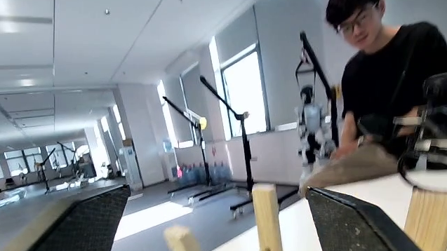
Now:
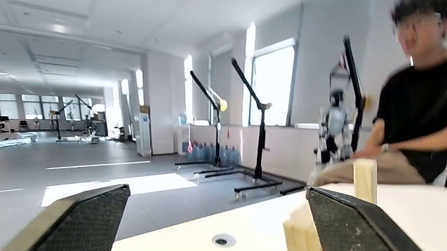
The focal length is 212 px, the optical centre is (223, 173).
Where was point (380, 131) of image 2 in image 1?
[352, 124]
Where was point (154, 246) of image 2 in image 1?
out of view
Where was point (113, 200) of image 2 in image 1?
on the gripper
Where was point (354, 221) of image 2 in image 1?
on the gripper
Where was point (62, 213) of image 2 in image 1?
on the gripper
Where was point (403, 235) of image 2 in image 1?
on the gripper
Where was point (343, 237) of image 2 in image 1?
on the gripper
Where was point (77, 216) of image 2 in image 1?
on the gripper
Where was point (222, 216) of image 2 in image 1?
out of view
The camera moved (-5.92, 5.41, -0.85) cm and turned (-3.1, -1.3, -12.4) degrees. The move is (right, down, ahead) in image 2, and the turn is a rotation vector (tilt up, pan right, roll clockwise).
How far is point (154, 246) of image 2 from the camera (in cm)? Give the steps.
Same point in image 1: out of view, so can't triangulate
Estimated depth ≈ 48.7 cm
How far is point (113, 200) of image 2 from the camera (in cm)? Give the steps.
Same point in image 1: it moves with the camera, so can't triangulate
Estimated depth ≈ 8.5 cm
